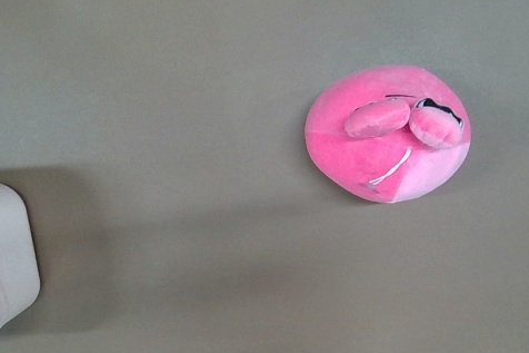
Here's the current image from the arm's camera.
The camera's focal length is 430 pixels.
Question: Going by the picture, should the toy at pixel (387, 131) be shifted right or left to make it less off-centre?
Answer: left

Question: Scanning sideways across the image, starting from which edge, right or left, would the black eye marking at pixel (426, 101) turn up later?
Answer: left

